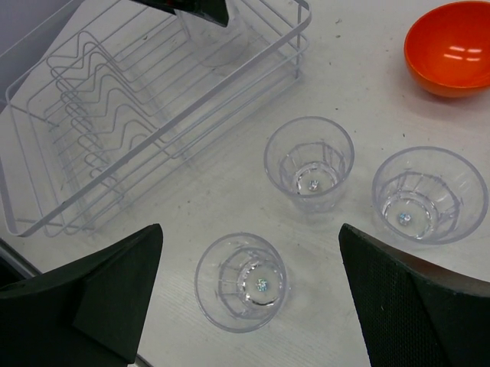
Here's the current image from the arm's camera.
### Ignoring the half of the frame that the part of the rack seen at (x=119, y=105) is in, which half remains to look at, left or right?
right

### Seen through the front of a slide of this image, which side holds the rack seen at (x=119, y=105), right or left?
left

